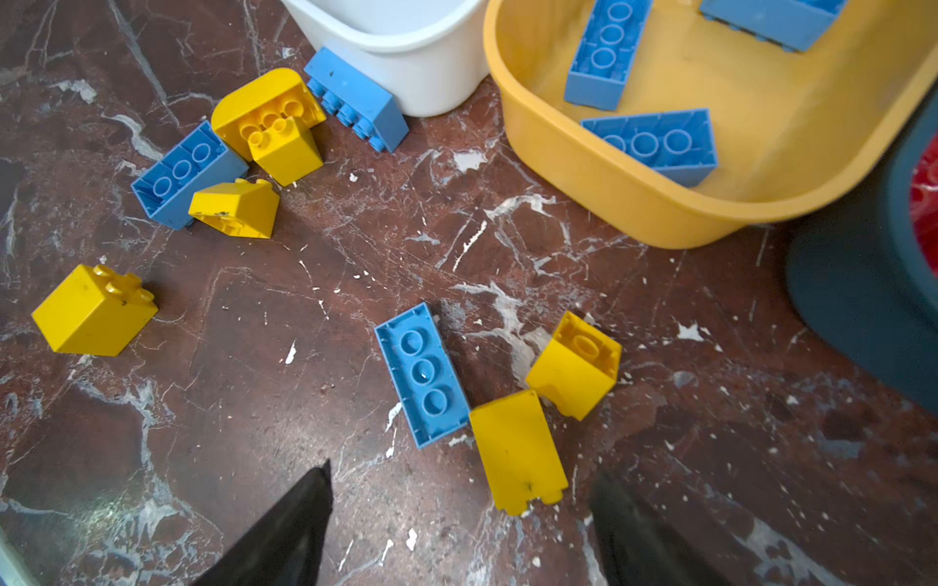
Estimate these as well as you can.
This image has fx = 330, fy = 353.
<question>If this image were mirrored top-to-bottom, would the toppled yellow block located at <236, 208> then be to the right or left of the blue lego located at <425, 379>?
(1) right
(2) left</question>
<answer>(2)</answer>
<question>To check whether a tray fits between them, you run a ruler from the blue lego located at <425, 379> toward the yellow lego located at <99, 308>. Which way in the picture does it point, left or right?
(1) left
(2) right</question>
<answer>(1)</answer>
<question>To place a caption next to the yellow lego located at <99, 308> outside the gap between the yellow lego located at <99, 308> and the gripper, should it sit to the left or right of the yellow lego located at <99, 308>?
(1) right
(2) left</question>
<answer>(2)</answer>
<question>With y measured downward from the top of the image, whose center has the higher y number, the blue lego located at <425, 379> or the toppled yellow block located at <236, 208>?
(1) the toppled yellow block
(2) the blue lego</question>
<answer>(2)</answer>
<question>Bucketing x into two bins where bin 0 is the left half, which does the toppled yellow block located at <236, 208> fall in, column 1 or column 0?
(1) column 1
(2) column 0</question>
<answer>(2)</answer>
